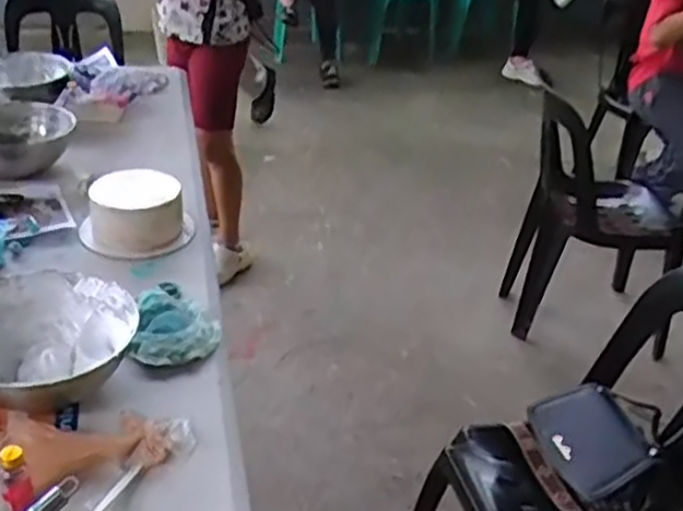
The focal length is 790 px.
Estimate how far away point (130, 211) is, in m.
1.266
